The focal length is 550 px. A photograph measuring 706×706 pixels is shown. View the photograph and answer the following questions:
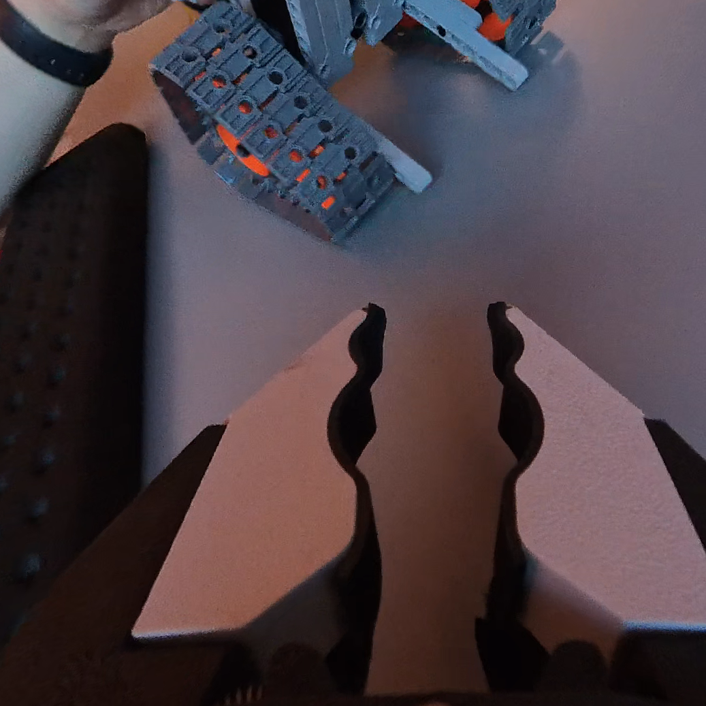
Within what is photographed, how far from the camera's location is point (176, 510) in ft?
0.27

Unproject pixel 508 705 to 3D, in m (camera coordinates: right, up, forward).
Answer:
(0.016, -0.034, 0.051)

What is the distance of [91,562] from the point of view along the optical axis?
7.8 cm

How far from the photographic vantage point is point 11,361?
0.951 ft

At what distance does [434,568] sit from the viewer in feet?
0.51

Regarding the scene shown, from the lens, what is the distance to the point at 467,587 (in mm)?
146

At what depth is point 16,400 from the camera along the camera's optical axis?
10.71 inches

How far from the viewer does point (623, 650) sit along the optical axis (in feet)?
0.19

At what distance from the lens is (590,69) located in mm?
224

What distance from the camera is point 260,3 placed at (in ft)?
0.72
